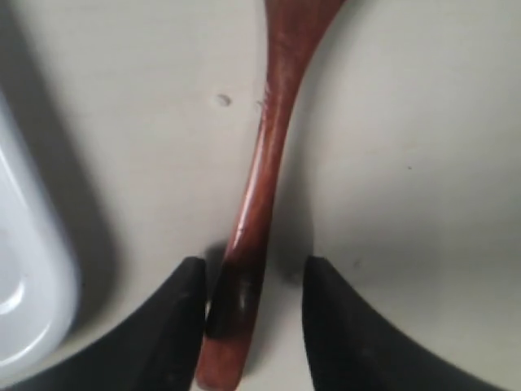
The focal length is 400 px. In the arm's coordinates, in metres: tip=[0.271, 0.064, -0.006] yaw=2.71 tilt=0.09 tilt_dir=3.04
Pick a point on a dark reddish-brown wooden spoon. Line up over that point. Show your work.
Dark reddish-brown wooden spoon: at (297, 22)
Spot straight below the gripper: (257, 285)
Offset right in the picture: about 0.009 m
Offset up in the picture: about 0.074 m
Picture right, in the arm's axes = (cos(yaw), sin(yaw)) = (cos(2.71), sin(2.71)) = (-0.908, 0.418)
Picture up, in the arm's axes = (-sin(yaw), cos(yaw)) = (-0.418, -0.908)
Move = offset right * picture right + offset up * picture up = 0.009 * (-0.908, 0.418) + 0.074 * (-0.418, -0.908) = (-0.039, -0.063) m
Goal = tip + move = (0.271, 0.064) + (-0.039, -0.063) = (0.232, 0.001) m
Length of the move = sqrt((-0.039)^2 + (-0.063)^2) = 0.074 m
Lined up before moving (within 0.02 m)? 0.074 >= 0.02, so no
